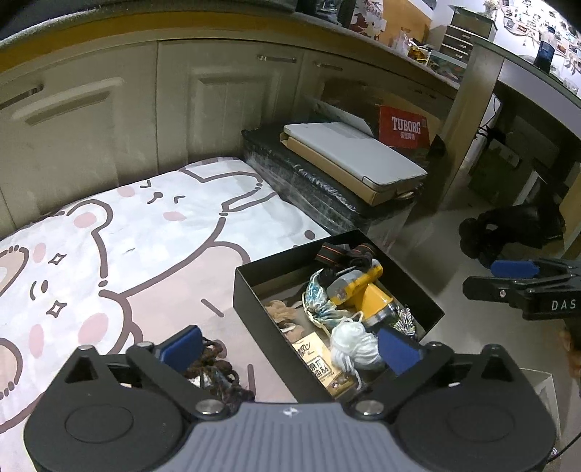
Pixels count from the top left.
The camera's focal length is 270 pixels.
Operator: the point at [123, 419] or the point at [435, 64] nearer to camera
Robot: the point at [123, 419]
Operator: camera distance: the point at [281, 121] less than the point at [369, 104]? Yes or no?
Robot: yes
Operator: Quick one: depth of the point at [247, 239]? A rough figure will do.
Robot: 16 inches
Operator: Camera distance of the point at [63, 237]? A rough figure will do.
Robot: 13 inches
